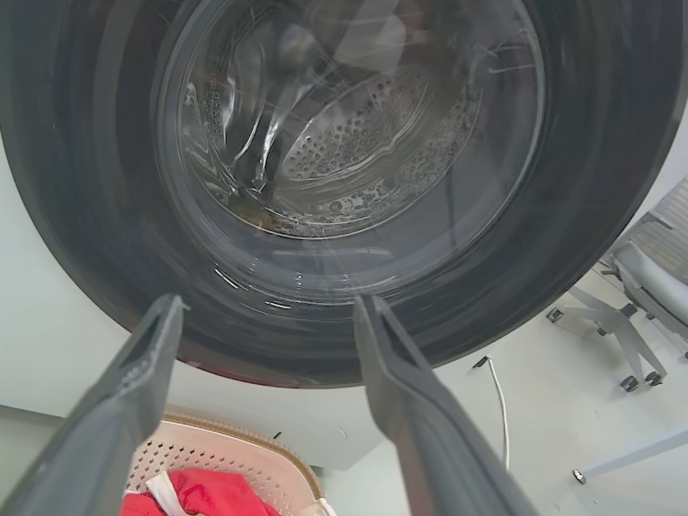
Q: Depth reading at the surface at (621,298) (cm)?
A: 238 cm.
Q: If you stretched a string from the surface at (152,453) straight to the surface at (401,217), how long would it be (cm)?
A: 38 cm.
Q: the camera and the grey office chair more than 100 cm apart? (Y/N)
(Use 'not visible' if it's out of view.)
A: Y.
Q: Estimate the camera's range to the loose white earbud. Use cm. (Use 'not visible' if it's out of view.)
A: not visible
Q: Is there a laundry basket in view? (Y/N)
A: Y.
